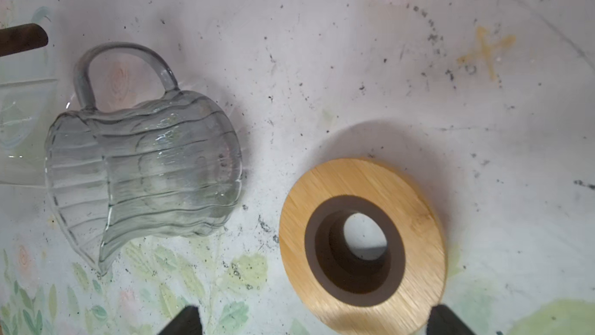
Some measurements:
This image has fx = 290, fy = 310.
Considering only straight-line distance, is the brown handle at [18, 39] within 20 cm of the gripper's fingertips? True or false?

False.

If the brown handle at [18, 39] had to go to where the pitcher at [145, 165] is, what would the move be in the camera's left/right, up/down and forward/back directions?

Right: 18.8 cm, down: 11.3 cm, back: 10.9 cm.

